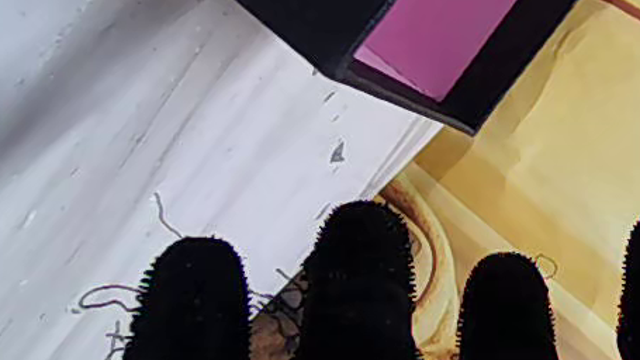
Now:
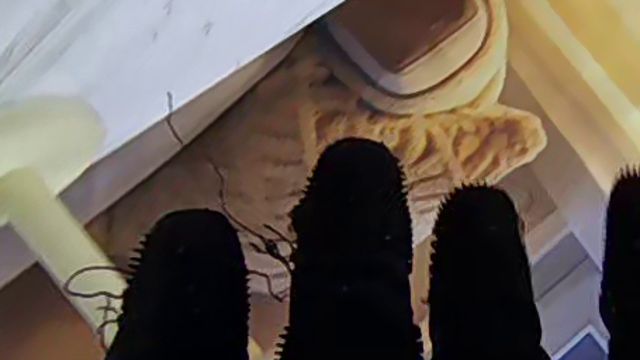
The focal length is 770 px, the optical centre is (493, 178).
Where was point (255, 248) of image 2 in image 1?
out of view
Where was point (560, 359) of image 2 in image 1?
out of view
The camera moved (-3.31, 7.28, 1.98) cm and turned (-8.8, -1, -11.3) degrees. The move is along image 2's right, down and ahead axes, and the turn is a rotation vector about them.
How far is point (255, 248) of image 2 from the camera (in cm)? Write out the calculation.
Match in image 1: out of view, so can't triangulate
Depth ~ 50.5 cm
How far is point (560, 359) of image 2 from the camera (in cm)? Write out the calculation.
Match in image 1: out of view, so can't triangulate
Depth ~ 51.4 cm
